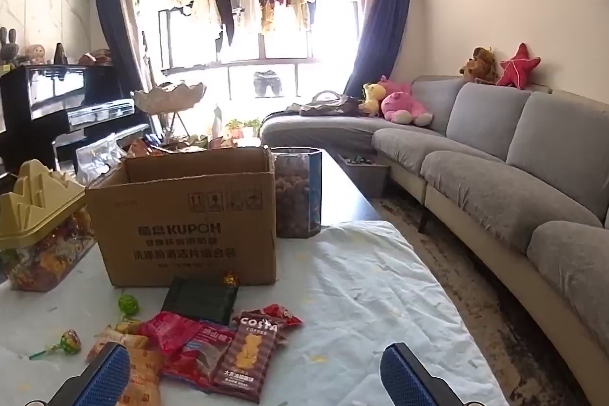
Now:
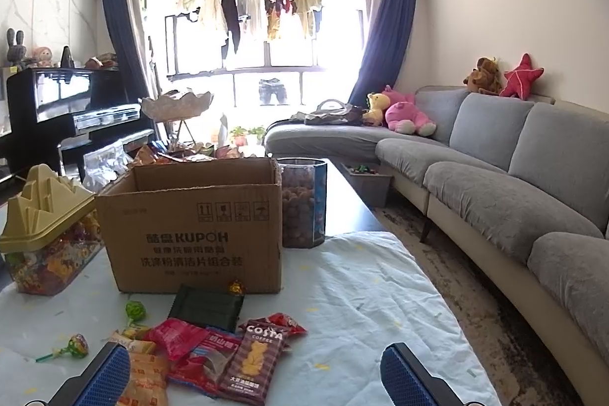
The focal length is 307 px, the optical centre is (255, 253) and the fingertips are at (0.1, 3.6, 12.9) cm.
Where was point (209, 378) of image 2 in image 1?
[202, 372]
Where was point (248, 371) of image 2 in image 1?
[242, 365]
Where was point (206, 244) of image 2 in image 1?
[198, 235]
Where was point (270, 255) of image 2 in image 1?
[263, 245]
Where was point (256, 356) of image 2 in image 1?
[251, 349]
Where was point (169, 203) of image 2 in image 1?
[161, 195]
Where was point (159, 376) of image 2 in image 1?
[152, 371]
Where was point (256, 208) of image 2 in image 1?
[248, 197]
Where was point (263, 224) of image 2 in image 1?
[256, 213]
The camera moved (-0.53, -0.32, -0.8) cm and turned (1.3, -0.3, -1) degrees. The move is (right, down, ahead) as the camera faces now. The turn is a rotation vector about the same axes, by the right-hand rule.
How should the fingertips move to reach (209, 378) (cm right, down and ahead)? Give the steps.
Match in image 1: (202, 372)
Lens distortion: small
Without the rotation = (202, 372) rotated by (-1.3, 0.3, 1) degrees = (201, 379)
Shift in x = 201 - 209 = -8 px, too small to triangulate
Depth by eye ~ 26.7 cm
Right of the camera ~ -4.3 cm
Down from the camera ~ 11.7 cm
From the fingertips = (right, down, depth) - fingertips = (-4.3, 11.7, 26.7) - (0.1, 3.6, 12.9) = (-4.4, 8.1, 13.8) cm
Would the fingertips close on that exact spot? no
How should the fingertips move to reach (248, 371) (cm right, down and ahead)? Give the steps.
Match in image 1: (242, 365)
Lens distortion: small
Without the rotation = (242, 365) rotated by (-1.3, 0.3, 1) degrees = (241, 373)
Shift in x = 241 - 248 = -7 px, too small to triangulate
Depth by eye ~ 26.6 cm
Right of the camera ~ -0.7 cm
Down from the camera ~ 10.8 cm
From the fingertips = (right, down, depth) - fingertips = (-0.7, 10.8, 26.6) - (0.1, 3.6, 12.9) = (-0.8, 7.2, 13.7) cm
Would the fingertips close on that exact spot? no
